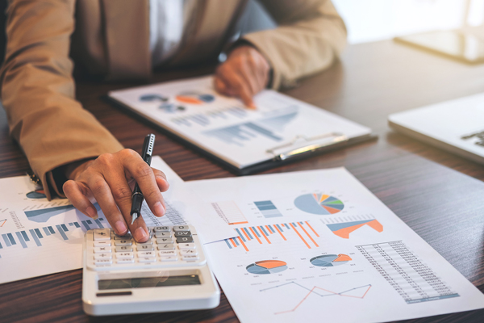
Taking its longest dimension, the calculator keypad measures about 11.5 cm.
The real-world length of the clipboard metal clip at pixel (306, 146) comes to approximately 11.3 cm.
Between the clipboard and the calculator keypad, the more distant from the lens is the clipboard.
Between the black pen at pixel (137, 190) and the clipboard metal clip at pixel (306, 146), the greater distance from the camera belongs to the clipboard metal clip.
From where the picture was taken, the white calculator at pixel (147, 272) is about 64.6 cm away.
